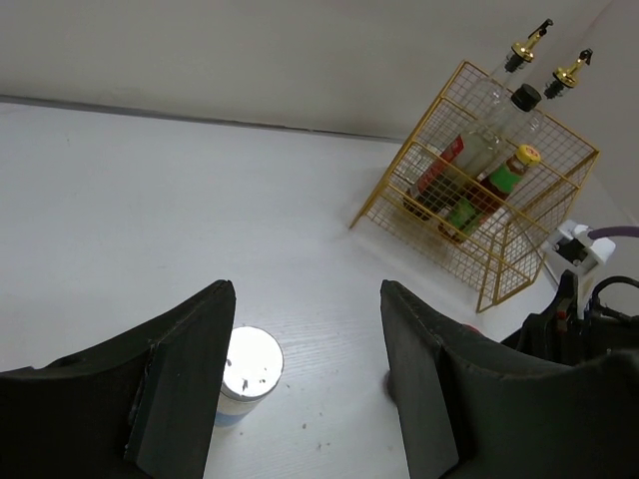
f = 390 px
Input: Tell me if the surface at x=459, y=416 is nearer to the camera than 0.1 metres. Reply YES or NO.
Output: YES
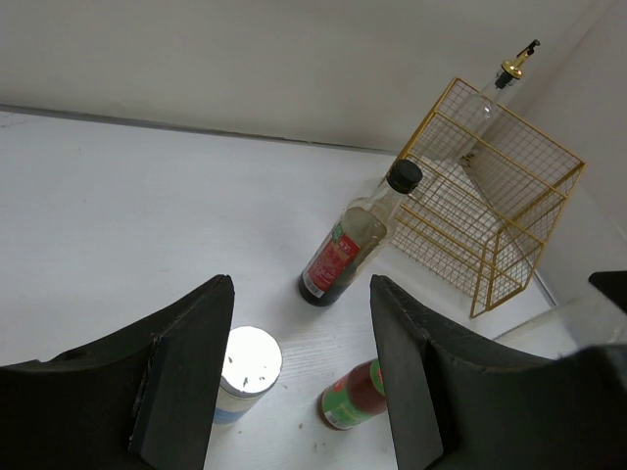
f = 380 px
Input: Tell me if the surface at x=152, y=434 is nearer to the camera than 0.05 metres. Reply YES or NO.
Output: NO
